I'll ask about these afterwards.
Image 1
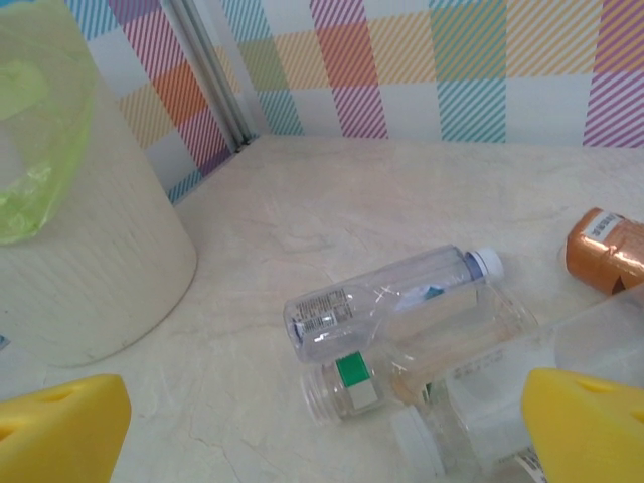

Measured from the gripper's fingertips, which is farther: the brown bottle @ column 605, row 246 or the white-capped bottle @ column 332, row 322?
the brown bottle
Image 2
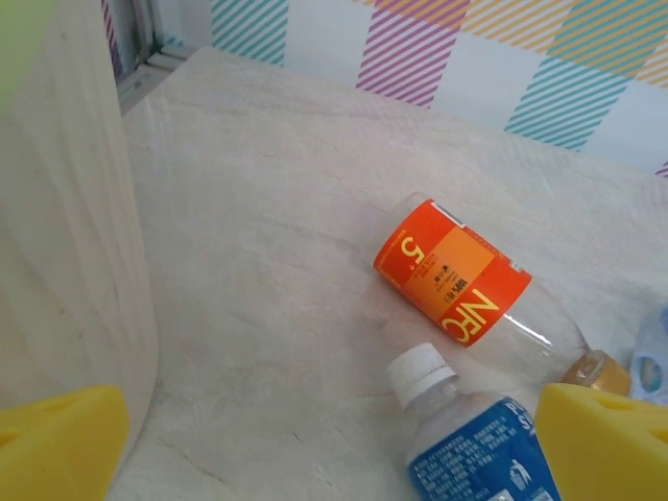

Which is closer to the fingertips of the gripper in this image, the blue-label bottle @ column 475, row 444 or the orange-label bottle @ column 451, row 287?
the blue-label bottle
